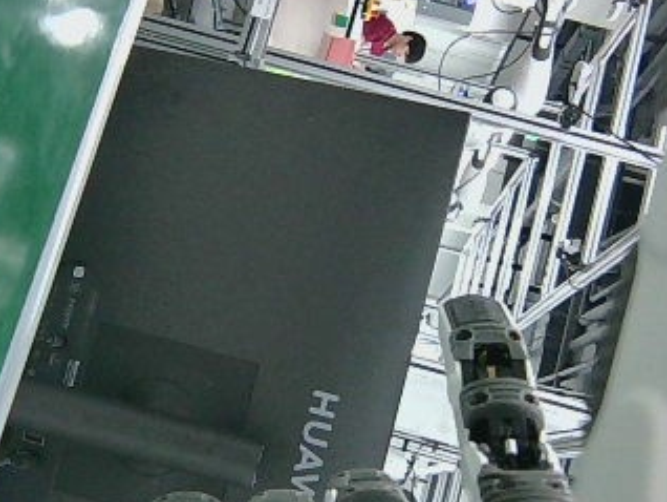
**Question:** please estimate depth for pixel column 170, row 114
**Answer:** 71.8 centimeters or so.

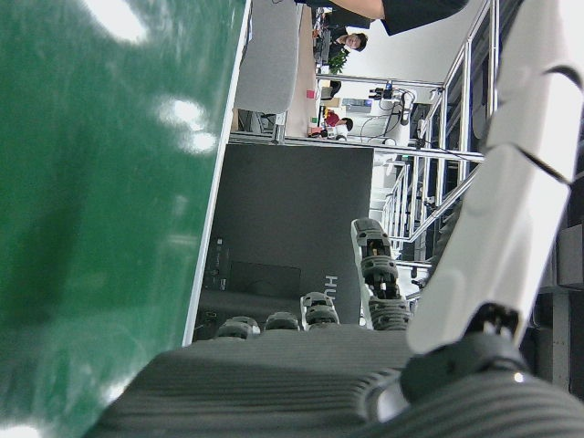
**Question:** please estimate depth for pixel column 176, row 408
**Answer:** 7.6 centimeters or so.

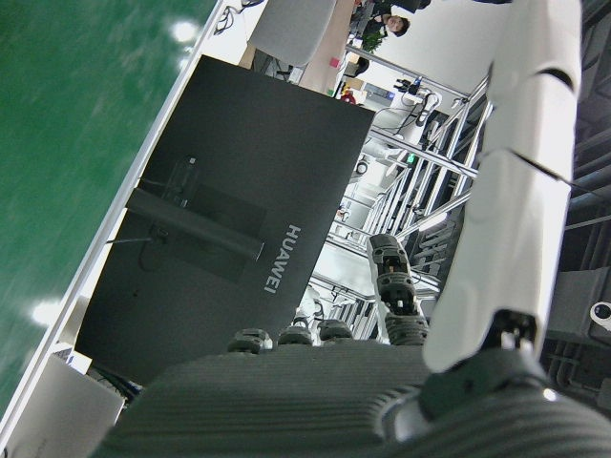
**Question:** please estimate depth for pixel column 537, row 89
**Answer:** 9.9 centimeters or so.

